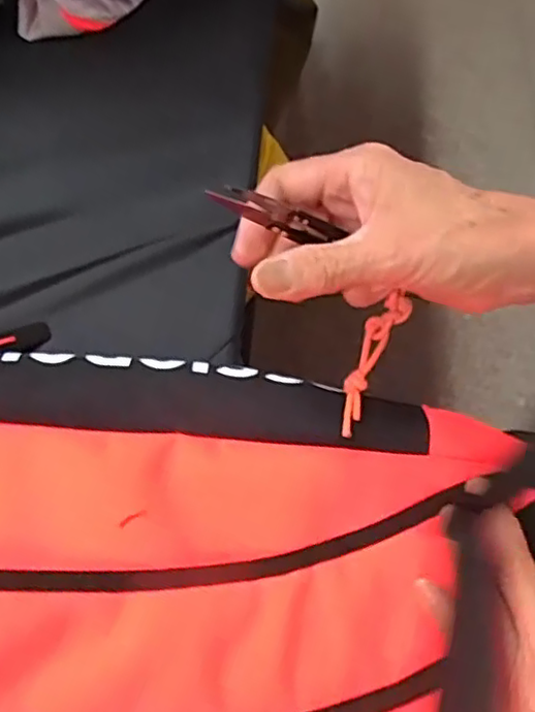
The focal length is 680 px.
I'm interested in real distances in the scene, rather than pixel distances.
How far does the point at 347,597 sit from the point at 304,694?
4.6cm

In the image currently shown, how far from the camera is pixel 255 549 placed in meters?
0.342

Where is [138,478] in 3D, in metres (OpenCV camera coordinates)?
(-0.065, 0.062, 0.351)

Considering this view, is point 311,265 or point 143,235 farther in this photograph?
point 143,235

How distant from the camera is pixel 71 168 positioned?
0.479 meters

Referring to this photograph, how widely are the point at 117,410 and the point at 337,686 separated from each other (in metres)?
0.174

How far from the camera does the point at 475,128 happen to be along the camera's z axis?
136.5 cm

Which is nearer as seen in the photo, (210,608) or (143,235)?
(210,608)

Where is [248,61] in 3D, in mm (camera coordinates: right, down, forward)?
(-15, -241, 546)

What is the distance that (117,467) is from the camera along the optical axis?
1.157 feet

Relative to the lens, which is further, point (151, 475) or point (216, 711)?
point (151, 475)

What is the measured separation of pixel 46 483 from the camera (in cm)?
34.6

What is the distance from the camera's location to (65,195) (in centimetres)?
47.4

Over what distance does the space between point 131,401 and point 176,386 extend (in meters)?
0.025

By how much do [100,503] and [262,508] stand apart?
0.081 m

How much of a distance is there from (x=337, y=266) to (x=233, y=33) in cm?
33.6

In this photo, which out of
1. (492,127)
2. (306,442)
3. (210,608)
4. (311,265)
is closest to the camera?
(311,265)

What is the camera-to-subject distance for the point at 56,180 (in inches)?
18.74

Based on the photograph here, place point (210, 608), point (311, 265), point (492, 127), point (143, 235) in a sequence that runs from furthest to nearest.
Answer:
point (492, 127) > point (143, 235) > point (210, 608) > point (311, 265)

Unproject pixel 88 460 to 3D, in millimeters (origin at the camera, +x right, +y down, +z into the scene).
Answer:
(-92, 54, 354)

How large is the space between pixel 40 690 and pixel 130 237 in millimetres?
280

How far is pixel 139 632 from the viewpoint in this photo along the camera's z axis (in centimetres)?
31.3

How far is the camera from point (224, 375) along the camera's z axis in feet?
1.257
